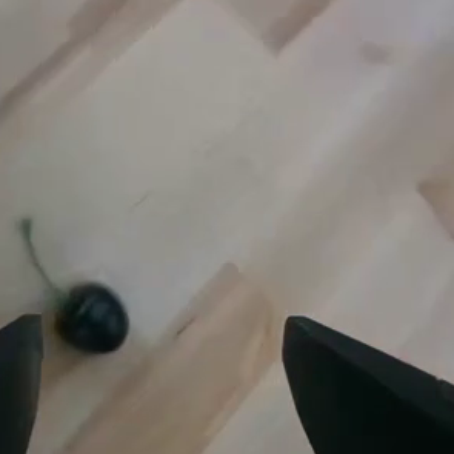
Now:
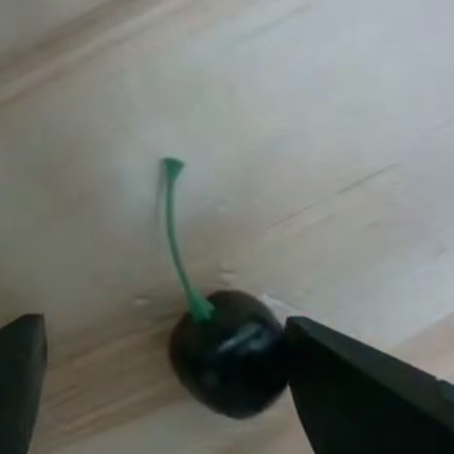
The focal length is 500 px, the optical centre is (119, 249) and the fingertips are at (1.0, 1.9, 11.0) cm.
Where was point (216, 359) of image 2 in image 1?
[77, 321]
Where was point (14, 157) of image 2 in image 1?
out of view
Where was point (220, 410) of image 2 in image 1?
[90, 350]
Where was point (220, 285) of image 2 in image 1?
[77, 282]
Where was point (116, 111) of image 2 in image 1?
out of view
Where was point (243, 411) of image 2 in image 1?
[109, 347]
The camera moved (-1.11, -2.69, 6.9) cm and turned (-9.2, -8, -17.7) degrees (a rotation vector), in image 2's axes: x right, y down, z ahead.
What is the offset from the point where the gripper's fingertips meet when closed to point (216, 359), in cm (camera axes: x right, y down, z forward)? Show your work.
Match in image 1: (77, 321)
Lens distortion: small
With the camera's turn undone = (77, 321) rotated by (9.2, 8, 17.7) degrees = (139, 236)
Disparity in y = 236 − 359 = -123 px
Pixels from centre = 236 − 249 = -13 px
Depth = (focal length × move down − pixels from centre × move ahead) ÷ disparity = (500 × (-2.69) − (-13) × 6.9) ÷ (-123) = (-1345 − (-89.7)) ÷ (-123) = -1255.3 ÷ (-123) = 10.2 cm
Right of the camera = (x − centre x) × depth ÷ focal length = (216 − 119) × 10.2 ÷ 500 = 2.0 cm
Down from the camera = (y − centre y) × depth ÷ focal length = (359 − 249) × 10.2 ÷ 500 = 2.2 cm
Offset = (right, down, depth) − fingertips = (2.0, 2.2, 10.2) − (1.0, 1.9, 11.0) = (1.0, 0.3, -0.8) cm
Would closing now pinch that exact spot? yes
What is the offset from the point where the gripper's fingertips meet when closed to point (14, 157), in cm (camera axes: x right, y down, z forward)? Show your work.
Match in image 1: out of view, so can't triangulate
Depth by eye ≈ 10.4 cm
Right of the camera = (x − centre x) × depth ÷ focal length = (14 − 119) × 10.4 ÷ 500 = -2.2 cm
Down from the camera = (y − centre y) × depth ÷ focal length = (157 − 249) × 10.4 ÷ 500 = -1.9 cm
Offset = (right, down, depth) − fingertips = (-2.2, -1.9, 10.4) − (1.0, 1.9, 11.0) = (-3.2, -3.8, -0.6) cm
Would closing now pinch that exact spot? no
